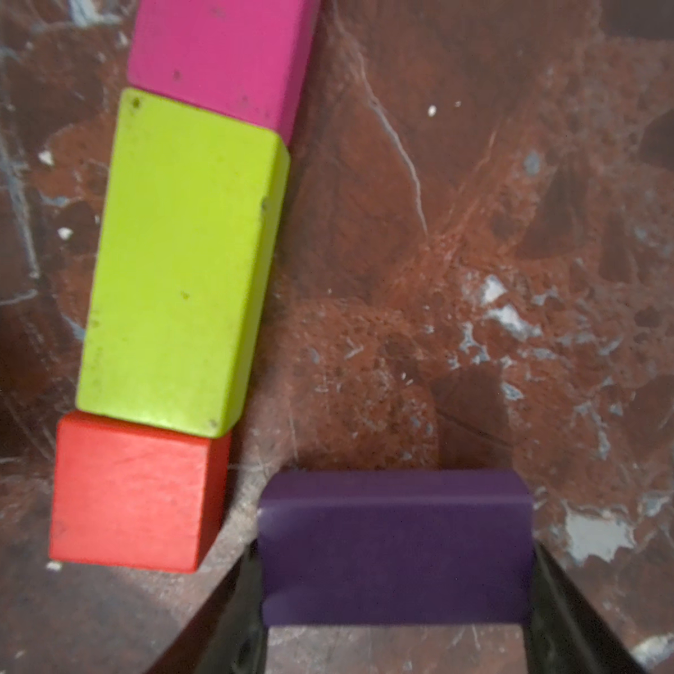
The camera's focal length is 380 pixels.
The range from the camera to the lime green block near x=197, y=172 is 0.073 m.
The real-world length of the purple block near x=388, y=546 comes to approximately 0.060 m.
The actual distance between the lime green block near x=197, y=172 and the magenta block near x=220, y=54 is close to 0.021 m.
